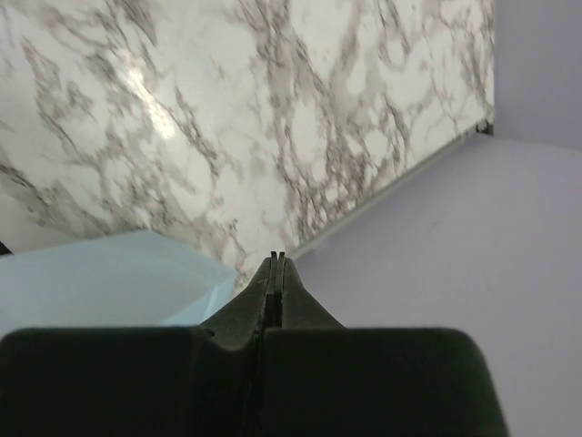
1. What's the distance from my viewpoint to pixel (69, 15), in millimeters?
290 millimeters
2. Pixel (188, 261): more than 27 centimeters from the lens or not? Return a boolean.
True
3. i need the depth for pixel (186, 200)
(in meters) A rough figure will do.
0.40 meters
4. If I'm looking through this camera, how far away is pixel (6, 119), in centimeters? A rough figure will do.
29 centimeters
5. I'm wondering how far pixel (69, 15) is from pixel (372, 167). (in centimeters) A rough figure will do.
39 centimeters
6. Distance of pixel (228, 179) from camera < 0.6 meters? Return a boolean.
True
